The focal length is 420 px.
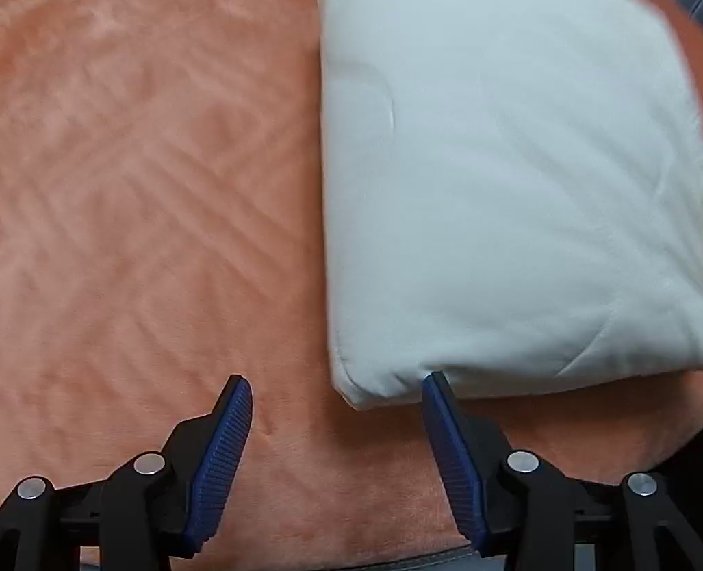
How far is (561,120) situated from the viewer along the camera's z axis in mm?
145

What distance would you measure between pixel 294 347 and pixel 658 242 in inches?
6.86

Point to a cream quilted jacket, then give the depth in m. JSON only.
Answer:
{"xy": [504, 182], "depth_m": 0.135}

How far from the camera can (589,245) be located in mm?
133

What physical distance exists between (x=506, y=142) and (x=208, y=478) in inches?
5.48

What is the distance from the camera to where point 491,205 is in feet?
0.435

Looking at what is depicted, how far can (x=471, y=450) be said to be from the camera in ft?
0.263

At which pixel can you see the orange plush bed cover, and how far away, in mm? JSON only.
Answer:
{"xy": [96, 169], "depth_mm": 227}

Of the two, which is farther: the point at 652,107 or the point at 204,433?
the point at 652,107

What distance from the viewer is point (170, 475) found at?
0.230ft

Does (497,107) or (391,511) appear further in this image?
(391,511)

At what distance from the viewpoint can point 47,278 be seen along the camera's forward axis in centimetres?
19.1

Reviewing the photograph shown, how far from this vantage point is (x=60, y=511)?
5.9cm

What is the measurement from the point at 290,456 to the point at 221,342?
6.3cm

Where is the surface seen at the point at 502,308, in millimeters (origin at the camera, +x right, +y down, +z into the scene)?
(47, 7, 126)

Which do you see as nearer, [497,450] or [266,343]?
[497,450]

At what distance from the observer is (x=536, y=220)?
132mm

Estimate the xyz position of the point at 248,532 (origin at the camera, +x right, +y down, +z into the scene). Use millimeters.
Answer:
(-45, 112, 164)

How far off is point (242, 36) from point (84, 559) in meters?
0.381
